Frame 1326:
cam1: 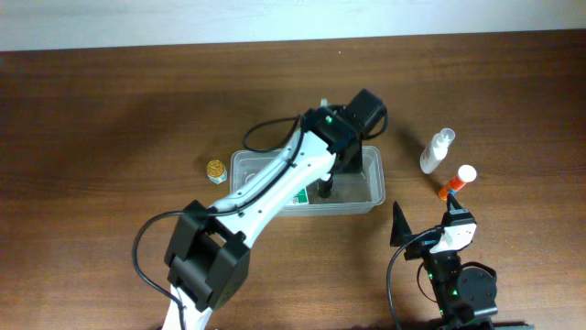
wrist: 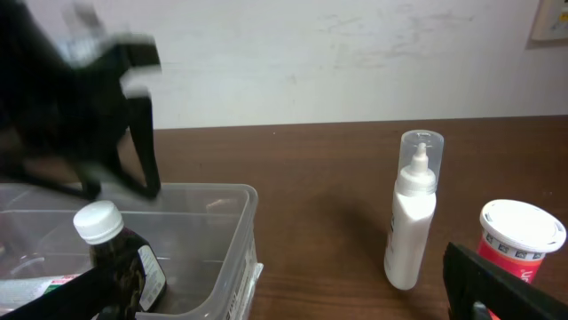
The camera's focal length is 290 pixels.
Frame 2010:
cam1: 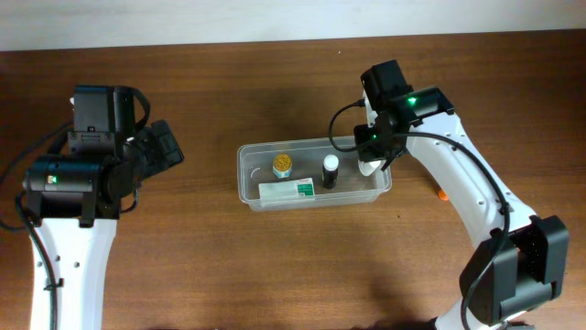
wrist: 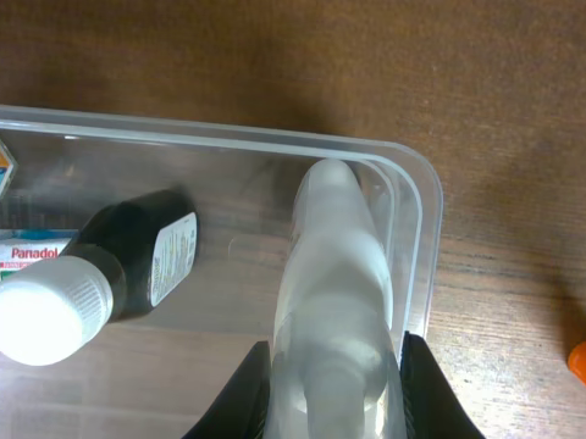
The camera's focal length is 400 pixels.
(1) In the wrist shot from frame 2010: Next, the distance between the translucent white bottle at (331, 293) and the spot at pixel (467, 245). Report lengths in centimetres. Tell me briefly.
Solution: Somewhere around 16.8 cm.
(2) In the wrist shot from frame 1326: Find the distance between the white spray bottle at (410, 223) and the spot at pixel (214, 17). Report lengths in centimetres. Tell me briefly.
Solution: Around 50.9 cm.
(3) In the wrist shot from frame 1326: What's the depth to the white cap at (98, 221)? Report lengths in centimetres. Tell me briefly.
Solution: About 20.2 cm.
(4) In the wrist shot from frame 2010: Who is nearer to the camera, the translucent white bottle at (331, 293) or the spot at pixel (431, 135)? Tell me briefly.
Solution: I'd say the translucent white bottle at (331, 293).
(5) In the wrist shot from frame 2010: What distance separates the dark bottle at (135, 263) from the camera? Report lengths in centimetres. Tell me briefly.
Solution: I'd say 15.6 cm.
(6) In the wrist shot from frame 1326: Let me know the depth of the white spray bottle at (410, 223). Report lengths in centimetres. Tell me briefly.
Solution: 22.3 cm.
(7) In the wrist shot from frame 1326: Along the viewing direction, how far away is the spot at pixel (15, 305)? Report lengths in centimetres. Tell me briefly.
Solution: About 24.5 cm from the camera.
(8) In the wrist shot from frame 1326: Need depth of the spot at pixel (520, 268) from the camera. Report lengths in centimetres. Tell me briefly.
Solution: I'd say 18.3 cm.
